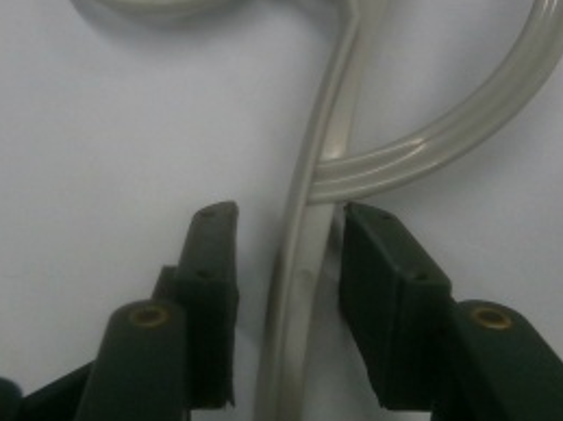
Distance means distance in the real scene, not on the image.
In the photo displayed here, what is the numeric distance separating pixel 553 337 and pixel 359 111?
70mm

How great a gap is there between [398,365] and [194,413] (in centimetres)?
5.2

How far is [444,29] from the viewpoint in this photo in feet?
0.436

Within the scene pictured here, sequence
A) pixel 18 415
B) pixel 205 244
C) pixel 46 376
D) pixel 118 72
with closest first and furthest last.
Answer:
pixel 18 415, pixel 205 244, pixel 46 376, pixel 118 72

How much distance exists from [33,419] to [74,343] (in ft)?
0.169

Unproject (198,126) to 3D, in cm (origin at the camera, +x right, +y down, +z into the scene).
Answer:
(-2.2, -2.2, 12.3)

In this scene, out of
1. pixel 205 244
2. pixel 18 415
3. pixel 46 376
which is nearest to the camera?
pixel 18 415

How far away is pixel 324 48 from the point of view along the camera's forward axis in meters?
0.130

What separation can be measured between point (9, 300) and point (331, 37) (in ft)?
0.352

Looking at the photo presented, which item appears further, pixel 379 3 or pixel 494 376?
pixel 379 3

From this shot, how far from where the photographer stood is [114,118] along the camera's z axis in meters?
0.122

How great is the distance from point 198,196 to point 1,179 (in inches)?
2.03

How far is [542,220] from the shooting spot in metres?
0.120

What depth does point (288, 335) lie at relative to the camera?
97 millimetres

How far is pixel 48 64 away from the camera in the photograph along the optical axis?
4.94 inches

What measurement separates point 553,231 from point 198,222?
0.087m

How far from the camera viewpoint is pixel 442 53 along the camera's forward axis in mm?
131

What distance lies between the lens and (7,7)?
13.0 cm

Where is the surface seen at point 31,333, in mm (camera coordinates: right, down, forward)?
(-59, 29, 107)

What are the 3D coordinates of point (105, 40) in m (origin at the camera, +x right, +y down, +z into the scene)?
(-0.049, -0.048, 0.128)

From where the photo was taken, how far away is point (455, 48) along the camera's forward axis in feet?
0.432

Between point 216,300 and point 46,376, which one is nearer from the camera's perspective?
point 216,300
